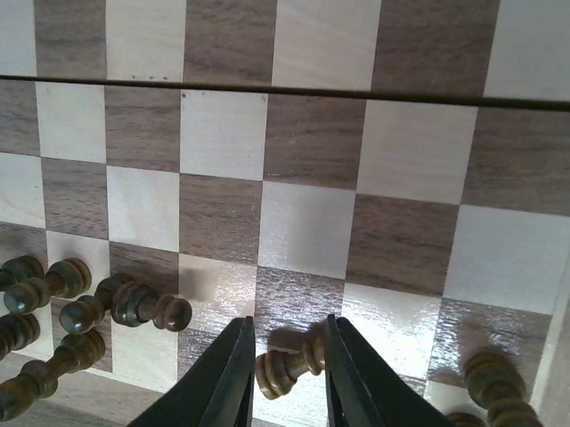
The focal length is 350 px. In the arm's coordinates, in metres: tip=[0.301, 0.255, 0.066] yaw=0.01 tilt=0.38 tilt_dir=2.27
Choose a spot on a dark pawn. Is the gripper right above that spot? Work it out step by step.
Dark pawn: at (68, 277)
Spot straight below the gripper: (307, 302)
Offset right in the picture ≈ -0.092 m
Offset up in the picture ≈ 0.004 m
Picture right, in the arm's axes = (cos(yaw), sin(yaw)) = (cos(0.01), sin(0.01)) = (1.000, 0.010)
Picture up, in the arm's axes = (-sin(yaw), cos(yaw)) = (-0.010, 1.000)
Move = offset right × picture right + offset up × picture up = -0.092 × (1.000, 0.010) + 0.004 × (-0.010, 1.000) = (-0.092, 0.003) m
New position = tip + move = (0.301, 0.255) + (-0.092, 0.003) = (0.209, 0.258) m
Length of the move = √((-0.092)² + 0.003²) = 0.092 m
Lined up (within 0.02 m)? 0.092 ≥ 0.02, so no
